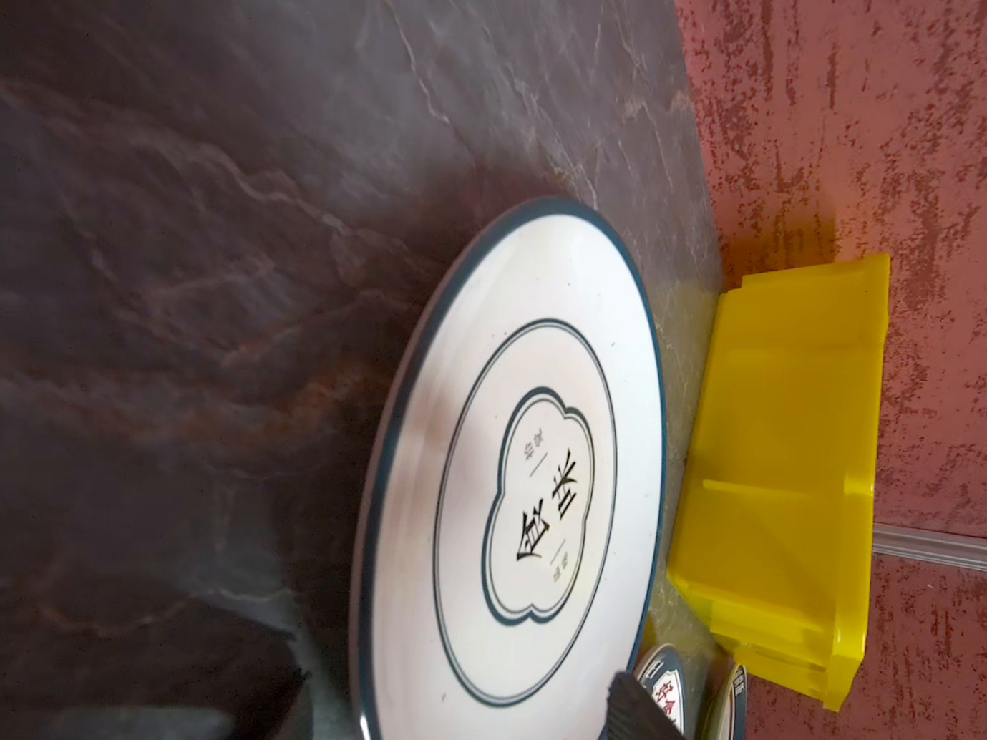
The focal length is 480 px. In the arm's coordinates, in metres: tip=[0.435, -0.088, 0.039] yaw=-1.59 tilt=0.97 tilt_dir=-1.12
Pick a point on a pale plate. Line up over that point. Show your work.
Pale plate: at (514, 487)
Going straight down, the gripper lands at: (397, 667)
Gap right in the picture ≈ 0.053 m
Gap up in the picture ≈ 0.028 m
Picture right, in the arm's axes = (cos(yaw), sin(yaw)) = (cos(-1.59), sin(-1.59)) = (-0.019, -1.000)
Picture up, in the arm's axes = (-sin(yaw), cos(yaw)) = (1.000, -0.019)
Move = gap right × picture right + gap up × picture up = 0.053 × (-0.019, -1.000) + 0.028 × (1.000, -0.019) = (0.027, -0.054) m
Target = tip + move = (0.435, -0.088) + (0.027, -0.054) = (0.462, -0.142) m
Length of the move = √(0.027² + (-0.054)²) = 0.060 m
Lined up before the move (within 0.02 m)? 0.060 ≥ 0.02, so no
